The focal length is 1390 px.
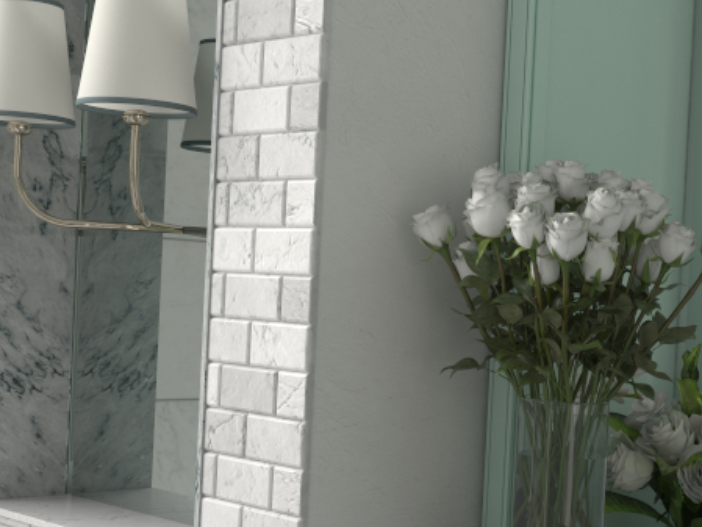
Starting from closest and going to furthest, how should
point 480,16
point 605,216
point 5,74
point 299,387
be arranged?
point 605,216, point 299,387, point 480,16, point 5,74

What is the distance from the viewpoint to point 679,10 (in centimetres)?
237

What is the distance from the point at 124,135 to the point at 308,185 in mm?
803

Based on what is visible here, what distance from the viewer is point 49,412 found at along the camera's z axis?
8.90ft

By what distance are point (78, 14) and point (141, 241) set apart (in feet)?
1.58

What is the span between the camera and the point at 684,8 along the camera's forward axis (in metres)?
2.38

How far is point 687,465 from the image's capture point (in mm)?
1951

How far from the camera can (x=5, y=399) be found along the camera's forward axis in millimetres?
2655

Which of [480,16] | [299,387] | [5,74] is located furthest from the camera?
[5,74]

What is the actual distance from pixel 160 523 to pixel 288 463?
583 mm

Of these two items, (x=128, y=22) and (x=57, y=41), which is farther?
(x=57, y=41)

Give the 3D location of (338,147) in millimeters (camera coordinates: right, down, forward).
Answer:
(-16, -161, 1954)

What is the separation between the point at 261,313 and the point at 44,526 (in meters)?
0.69

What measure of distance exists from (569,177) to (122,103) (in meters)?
0.78

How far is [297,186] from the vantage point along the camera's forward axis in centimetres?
196

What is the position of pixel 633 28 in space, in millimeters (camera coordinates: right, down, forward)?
(471, -392, 2291)

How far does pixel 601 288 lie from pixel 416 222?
1.04 ft

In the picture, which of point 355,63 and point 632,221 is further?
point 355,63

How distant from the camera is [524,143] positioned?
83.5 inches

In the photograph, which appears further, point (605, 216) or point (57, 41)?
point (57, 41)

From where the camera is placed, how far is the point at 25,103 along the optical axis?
2.40m

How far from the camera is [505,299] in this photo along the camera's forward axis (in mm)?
1861

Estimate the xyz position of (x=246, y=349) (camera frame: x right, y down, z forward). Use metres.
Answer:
(-0.15, 0.12, 2.03)
